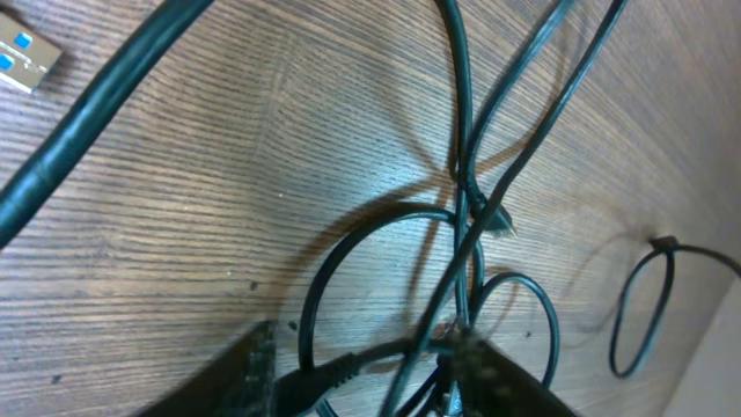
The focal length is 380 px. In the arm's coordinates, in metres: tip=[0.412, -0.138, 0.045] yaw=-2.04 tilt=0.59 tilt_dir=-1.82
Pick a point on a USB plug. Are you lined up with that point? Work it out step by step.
USB plug: at (29, 56)
Going straight down, the gripper lands at: (283, 255)
Error right in the picture ≈ -0.059 m
Error up in the picture ≈ 0.068 m
Picture right, in the arm's axes = (cos(yaw), sin(yaw)) = (cos(-2.04), sin(-2.04)) = (-0.452, -0.892)
Picture up, in the arm's axes = (-sin(yaw), cos(yaw)) = (0.892, -0.452)
Move = error right × picture right + error up × picture up = -0.059 × (-0.452, -0.892) + 0.068 × (0.892, -0.452) = (0.087, 0.022) m
Target = tip + move = (0.412, -0.138) + (0.087, 0.022) = (0.499, -0.116) m
Distance to move = √(0.087² + 0.022²) = 0.090 m
Lined up (within 0.02 m)? 0.090 ≥ 0.02, so no
